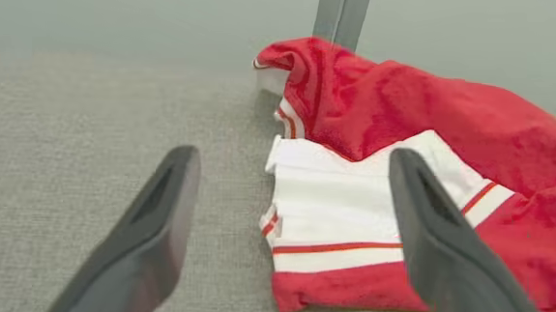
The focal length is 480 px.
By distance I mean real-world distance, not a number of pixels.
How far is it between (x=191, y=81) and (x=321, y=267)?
232mm

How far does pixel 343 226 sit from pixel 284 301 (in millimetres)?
53

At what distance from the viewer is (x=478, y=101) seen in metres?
0.31

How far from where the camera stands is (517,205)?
27.8 centimetres

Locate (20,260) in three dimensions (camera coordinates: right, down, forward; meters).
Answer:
(-0.124, 0.050, 0.227)

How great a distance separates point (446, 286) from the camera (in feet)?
0.25

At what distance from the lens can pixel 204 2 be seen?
689mm

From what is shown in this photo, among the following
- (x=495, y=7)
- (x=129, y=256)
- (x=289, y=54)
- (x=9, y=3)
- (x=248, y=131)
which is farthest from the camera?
(x=495, y=7)

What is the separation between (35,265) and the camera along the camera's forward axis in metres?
0.23

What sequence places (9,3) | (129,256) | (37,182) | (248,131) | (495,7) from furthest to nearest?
(495,7) > (9,3) > (248,131) > (37,182) > (129,256)

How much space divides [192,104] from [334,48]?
12.3cm

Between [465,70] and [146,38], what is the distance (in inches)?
20.81

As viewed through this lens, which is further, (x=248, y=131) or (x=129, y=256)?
(x=248, y=131)

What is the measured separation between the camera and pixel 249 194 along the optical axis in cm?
28.8

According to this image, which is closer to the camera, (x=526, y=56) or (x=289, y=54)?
(x=289, y=54)

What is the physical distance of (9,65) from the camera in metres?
0.38

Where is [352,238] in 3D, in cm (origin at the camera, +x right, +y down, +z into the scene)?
(3.8, 4.2, 24.3)

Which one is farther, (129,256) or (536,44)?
(536,44)

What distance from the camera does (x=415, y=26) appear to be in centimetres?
74.2

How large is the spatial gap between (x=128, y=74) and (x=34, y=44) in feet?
1.33

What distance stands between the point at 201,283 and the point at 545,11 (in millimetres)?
755

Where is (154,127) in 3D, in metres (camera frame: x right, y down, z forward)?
(-0.088, -0.021, 0.332)

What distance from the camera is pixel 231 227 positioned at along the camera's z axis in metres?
0.27
